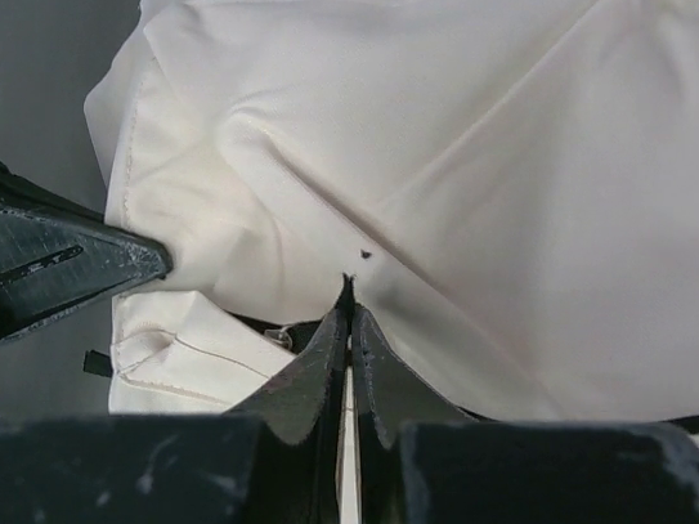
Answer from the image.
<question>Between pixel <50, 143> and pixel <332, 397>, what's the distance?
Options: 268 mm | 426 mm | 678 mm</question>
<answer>426 mm</answer>
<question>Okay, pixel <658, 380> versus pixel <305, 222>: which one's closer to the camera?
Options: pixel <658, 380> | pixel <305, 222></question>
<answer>pixel <658, 380></answer>
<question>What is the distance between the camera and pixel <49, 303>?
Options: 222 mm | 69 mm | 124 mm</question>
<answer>222 mm</answer>
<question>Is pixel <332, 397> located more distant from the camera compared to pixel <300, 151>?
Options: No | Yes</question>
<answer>No</answer>
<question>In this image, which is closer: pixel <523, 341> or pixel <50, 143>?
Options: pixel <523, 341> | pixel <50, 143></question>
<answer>pixel <523, 341></answer>
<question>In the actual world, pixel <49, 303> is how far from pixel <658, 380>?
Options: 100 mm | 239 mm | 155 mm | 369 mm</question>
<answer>239 mm</answer>
